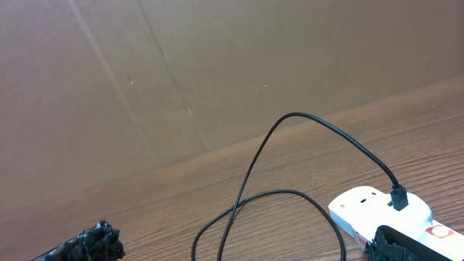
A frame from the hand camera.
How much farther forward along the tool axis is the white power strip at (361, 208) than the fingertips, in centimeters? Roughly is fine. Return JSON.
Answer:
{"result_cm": 16}
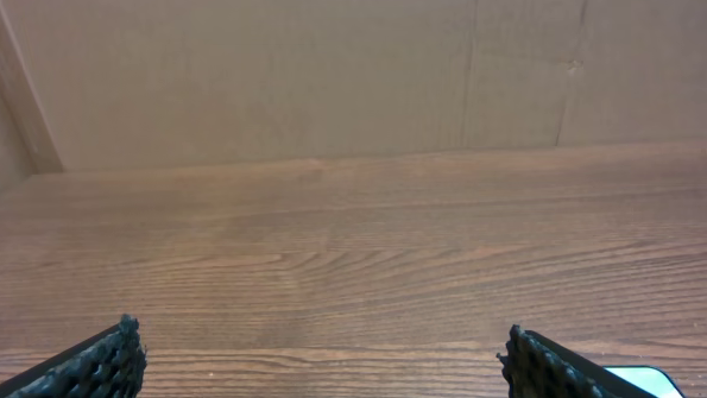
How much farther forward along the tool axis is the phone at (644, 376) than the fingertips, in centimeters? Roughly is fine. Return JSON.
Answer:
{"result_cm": 7}
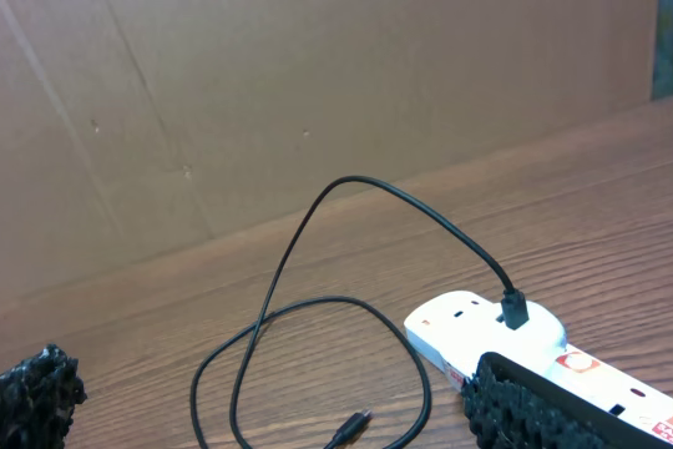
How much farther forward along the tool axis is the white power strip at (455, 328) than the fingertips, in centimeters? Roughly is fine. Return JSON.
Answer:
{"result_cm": 16}
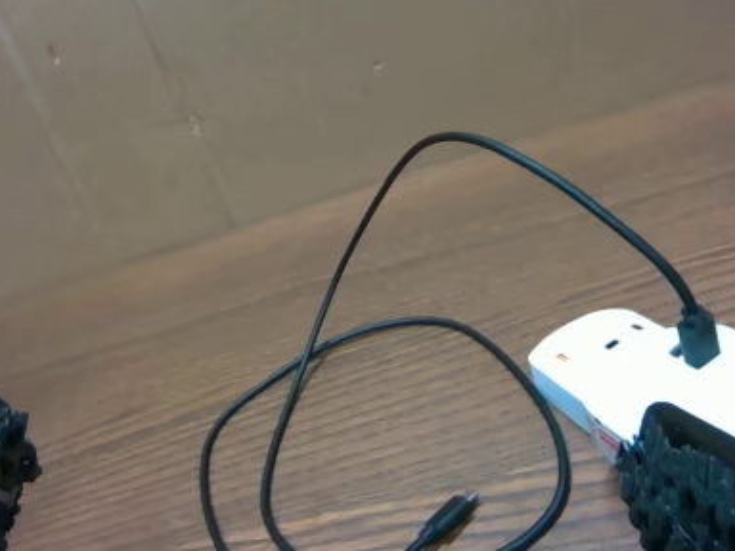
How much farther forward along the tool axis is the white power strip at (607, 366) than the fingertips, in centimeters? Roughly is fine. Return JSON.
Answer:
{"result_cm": 16}
